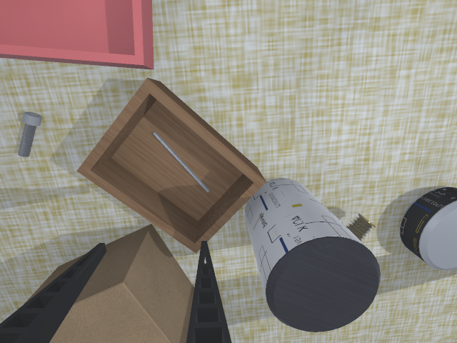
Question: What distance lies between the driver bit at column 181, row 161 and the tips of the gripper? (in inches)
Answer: ~4.0 in

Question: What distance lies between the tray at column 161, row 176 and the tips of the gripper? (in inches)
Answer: ~4.1 in

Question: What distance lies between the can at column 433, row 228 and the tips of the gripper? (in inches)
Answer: ~10.2 in

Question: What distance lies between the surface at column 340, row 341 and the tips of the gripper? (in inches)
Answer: ~13.0 in

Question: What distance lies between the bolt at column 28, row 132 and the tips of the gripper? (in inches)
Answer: ~6.5 in

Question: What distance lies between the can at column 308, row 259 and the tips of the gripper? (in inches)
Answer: ~3.5 in

